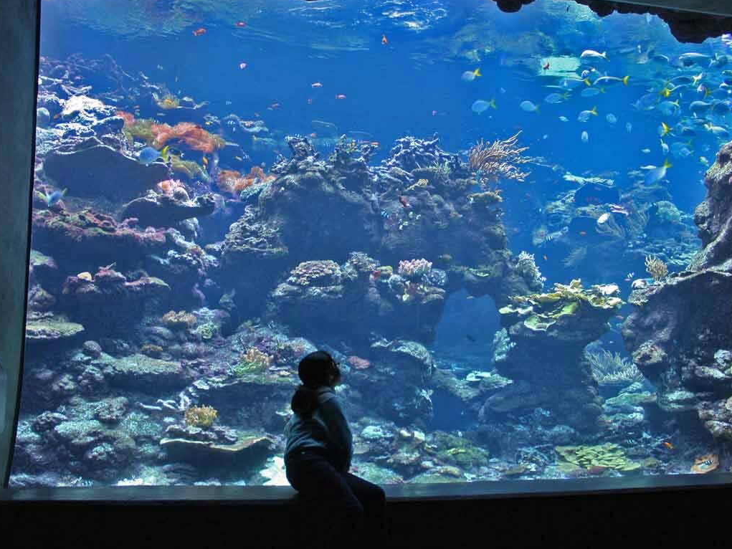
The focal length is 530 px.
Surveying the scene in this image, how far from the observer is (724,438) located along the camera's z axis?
908cm

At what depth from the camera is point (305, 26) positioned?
1344 inches

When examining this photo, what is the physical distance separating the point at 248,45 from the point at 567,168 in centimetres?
2565

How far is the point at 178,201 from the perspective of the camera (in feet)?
47.9

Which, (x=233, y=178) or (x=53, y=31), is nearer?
(x=233, y=178)

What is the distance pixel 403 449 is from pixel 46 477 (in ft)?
22.6

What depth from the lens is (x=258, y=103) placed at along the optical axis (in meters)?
38.2

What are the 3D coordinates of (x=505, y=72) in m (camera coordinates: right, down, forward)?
(9.84, -14.26, 37.23)

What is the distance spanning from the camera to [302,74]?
123 feet

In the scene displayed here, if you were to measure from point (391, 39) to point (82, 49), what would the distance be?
20.8 metres

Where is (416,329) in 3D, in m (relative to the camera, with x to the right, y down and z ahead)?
(1.48, 1.60, 15.58)

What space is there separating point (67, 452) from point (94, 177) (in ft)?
30.3

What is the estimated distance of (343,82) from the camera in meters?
37.9

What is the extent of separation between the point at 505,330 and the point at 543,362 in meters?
2.54

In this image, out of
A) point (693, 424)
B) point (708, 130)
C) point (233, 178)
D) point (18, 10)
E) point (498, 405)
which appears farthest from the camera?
point (708, 130)

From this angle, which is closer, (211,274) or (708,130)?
(211,274)

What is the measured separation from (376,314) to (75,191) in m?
9.71

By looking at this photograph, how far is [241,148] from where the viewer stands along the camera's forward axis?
1113 inches

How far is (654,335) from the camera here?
1312 cm

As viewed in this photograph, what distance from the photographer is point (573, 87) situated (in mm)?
33391

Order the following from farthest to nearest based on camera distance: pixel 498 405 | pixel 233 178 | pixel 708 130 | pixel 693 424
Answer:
pixel 708 130, pixel 233 178, pixel 498 405, pixel 693 424

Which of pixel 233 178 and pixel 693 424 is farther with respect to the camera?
pixel 233 178

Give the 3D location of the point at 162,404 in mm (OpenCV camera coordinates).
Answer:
(-4295, 2746, 11344)
